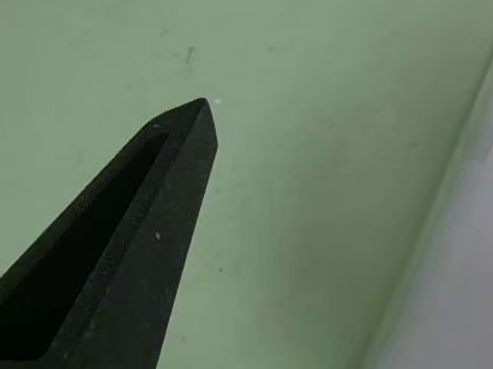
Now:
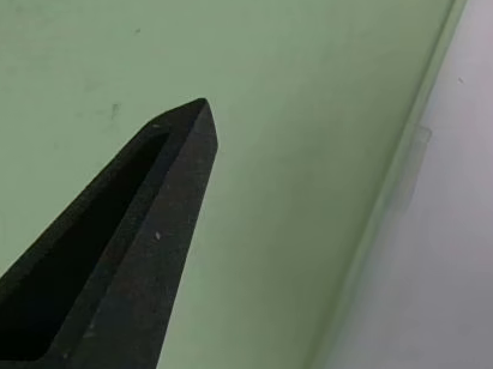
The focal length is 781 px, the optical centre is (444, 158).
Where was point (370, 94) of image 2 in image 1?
[449, 42]
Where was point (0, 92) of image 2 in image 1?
[82, 35]
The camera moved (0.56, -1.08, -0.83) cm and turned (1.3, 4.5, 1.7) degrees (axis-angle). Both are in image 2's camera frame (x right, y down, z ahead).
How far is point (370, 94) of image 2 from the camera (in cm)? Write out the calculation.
Same point in image 1: (449, 42)
Lens distortion: small
With the camera's turn undone = (449, 42) rotated by (-1.3, -4.5, -1.7) degrees = (384, 61)
Shift in y = 61 − 94 = -33 px
Pixels from centre = 61 − 158 = -97 px
Depth = (focal length × move down − pixels from centre × move ahead) ÷ shift = (781 × (-1.08) − (-97) × (-0.83)) ÷ (-33) = (-843.48 − 80.51) ÷ (-33) = -923.99 ÷ (-33) = 28.0 cm
